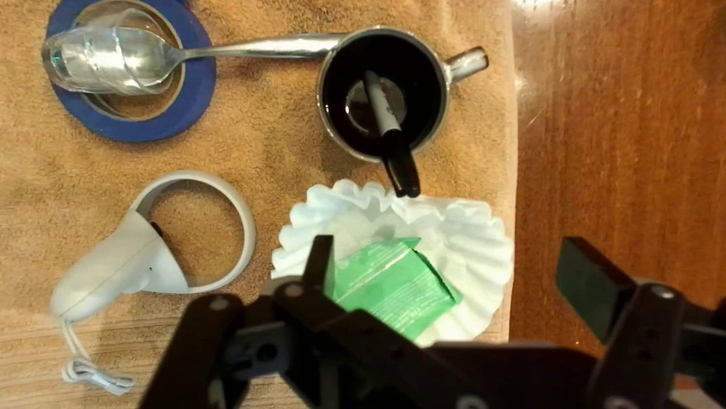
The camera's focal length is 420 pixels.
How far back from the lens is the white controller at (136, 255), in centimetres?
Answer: about 25 cm
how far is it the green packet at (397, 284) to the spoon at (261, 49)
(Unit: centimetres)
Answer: about 19 cm
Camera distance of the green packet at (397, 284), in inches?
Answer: about 12 in
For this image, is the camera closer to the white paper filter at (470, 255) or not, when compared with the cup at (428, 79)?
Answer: no
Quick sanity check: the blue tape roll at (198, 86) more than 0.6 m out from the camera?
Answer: no
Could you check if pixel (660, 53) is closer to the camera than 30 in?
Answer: yes
